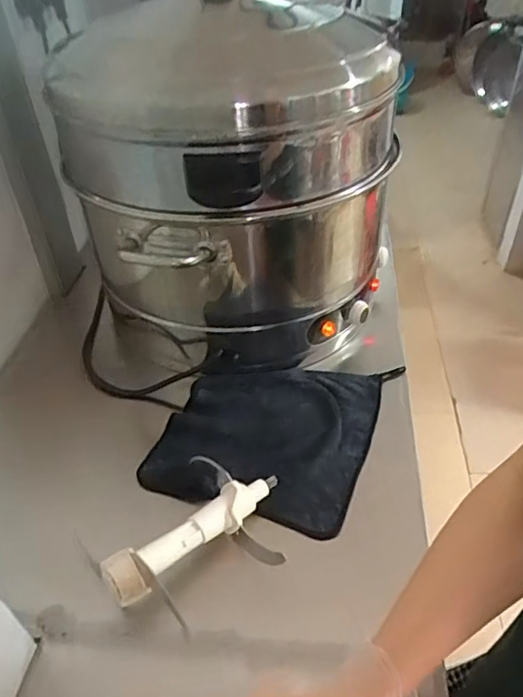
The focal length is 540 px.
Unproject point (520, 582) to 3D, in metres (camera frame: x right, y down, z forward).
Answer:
(0.187, 0.169, 0.388)

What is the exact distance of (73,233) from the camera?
1.074m

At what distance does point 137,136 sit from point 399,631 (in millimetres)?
566

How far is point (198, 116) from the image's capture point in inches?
24.89

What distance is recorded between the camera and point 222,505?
62.5cm

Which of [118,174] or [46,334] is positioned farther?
[46,334]

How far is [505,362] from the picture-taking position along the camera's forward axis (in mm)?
1934

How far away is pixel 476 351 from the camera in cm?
201.3

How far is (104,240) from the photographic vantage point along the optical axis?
0.881 m

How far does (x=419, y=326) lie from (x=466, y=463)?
74.2 centimetres

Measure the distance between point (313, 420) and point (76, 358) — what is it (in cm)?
46.4

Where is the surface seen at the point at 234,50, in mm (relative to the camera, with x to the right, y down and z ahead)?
(-40, -443, 804)

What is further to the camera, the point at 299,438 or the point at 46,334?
the point at 46,334

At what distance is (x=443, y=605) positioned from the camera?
1.278 ft

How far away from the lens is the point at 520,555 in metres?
0.385

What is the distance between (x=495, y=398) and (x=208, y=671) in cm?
151.2

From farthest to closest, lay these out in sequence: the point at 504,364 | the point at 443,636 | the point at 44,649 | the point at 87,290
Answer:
the point at 504,364 > the point at 87,290 > the point at 44,649 > the point at 443,636

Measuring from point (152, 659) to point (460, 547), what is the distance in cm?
34.7

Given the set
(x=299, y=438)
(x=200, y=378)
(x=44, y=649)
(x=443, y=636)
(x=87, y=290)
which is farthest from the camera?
(x=87, y=290)

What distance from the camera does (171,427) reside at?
2.491 feet

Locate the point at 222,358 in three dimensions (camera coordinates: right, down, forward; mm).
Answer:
(-60, 16, 826)

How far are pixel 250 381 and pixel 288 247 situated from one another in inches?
8.54

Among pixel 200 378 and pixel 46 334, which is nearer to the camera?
pixel 200 378
